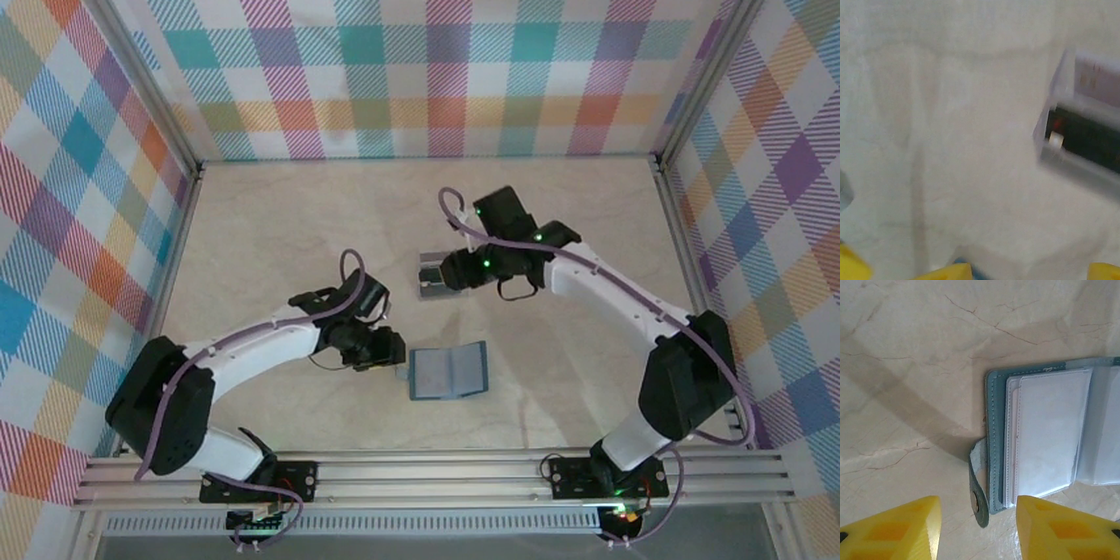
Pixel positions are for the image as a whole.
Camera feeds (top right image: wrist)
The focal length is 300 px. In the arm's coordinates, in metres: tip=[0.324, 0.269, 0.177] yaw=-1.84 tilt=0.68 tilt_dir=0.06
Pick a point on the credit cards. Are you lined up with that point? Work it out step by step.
Credit cards: at (1104, 146)
Spot straight below the gripper: (1079, 242)
Offset right in the image ≈ 0.024 m
Offset up in the image ≈ 0.069 m
Image right, in the arm's axes = (cos(yaw), sin(yaw)) = (cos(-1.84), sin(-1.84)) = (-0.266, -0.964)
Image up, in the arm's axes = (-sin(yaw), cos(yaw)) = (0.964, -0.266)
Move = offset right · image right + offset up · image up = 0.024 · (-0.266, -0.964) + 0.069 · (0.964, -0.266) = (0.060, -0.041) m
New position = tip + move = (0.324, 0.269) + (0.060, -0.041) = (0.384, 0.228) m
Distance to move = √(0.060² + (-0.041)²) = 0.073 m
Lined up (within 0.02 m)? 0.073 ≥ 0.02, so no
